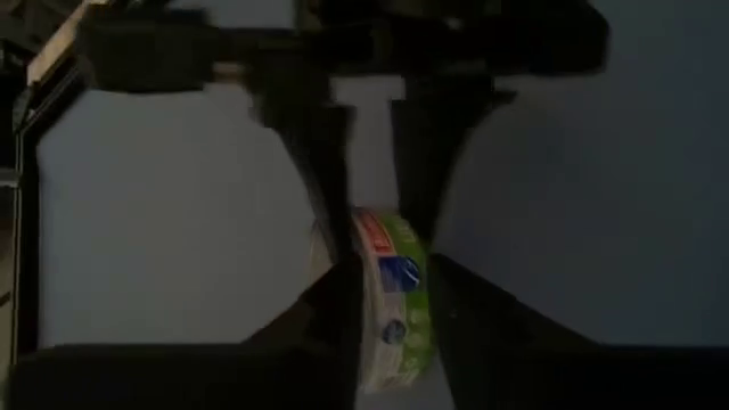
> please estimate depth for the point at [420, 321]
5.5 in
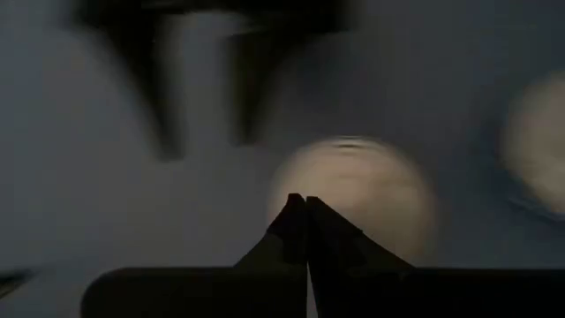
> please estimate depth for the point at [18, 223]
11.5 in
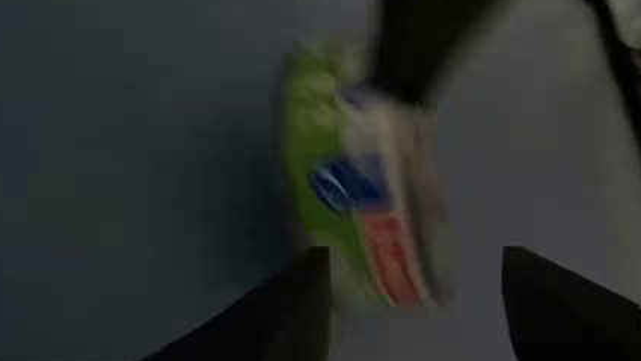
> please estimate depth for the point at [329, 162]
4.9 in
